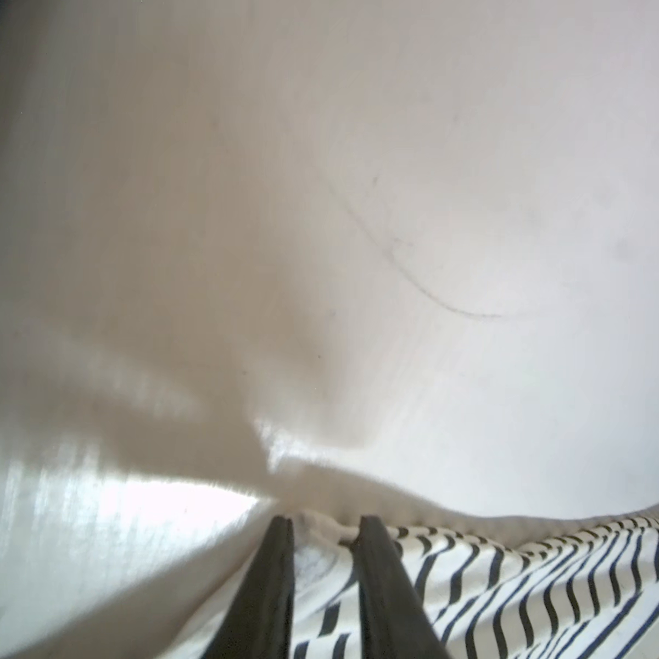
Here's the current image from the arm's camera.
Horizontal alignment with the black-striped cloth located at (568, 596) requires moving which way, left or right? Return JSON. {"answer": "right"}
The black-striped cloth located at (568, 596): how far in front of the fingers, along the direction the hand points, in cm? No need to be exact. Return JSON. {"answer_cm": 7}
